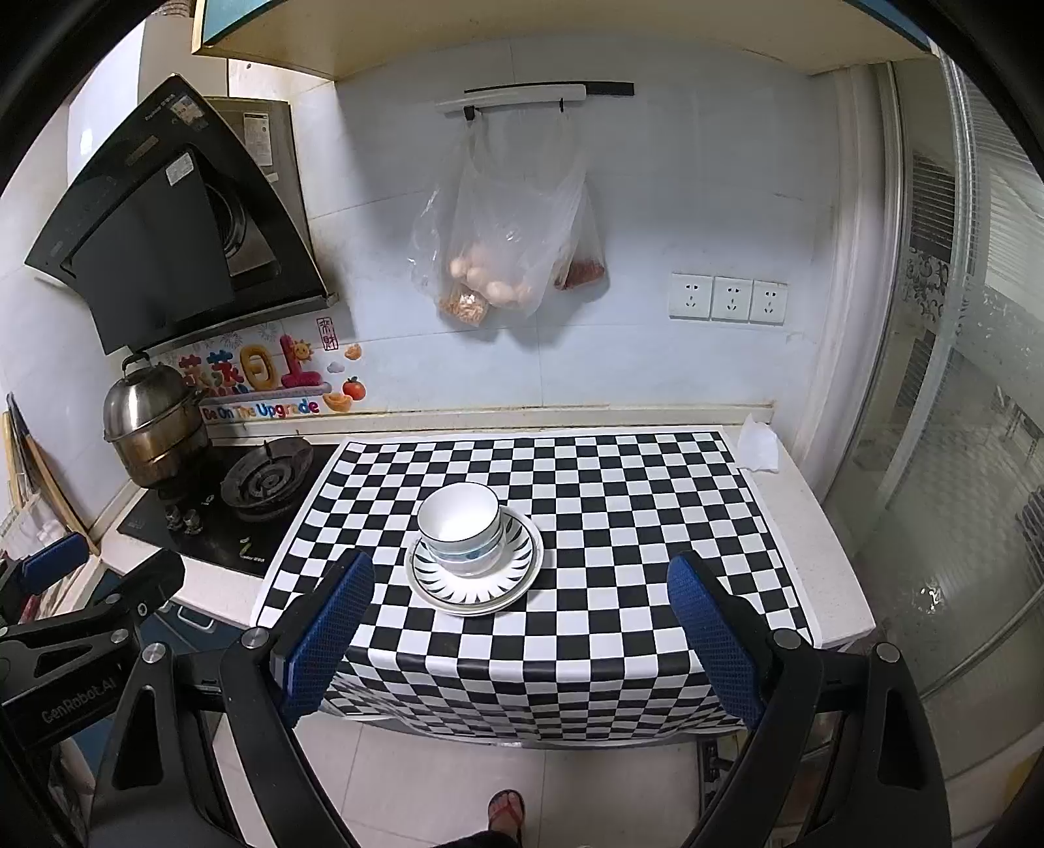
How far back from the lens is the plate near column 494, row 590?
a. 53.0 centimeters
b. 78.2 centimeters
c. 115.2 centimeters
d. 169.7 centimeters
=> a.
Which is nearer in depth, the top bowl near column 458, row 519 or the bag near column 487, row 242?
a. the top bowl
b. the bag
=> a.
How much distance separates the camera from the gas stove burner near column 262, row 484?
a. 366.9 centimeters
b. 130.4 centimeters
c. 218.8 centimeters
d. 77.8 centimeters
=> d.
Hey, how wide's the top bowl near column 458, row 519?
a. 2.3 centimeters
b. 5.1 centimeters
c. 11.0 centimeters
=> c.
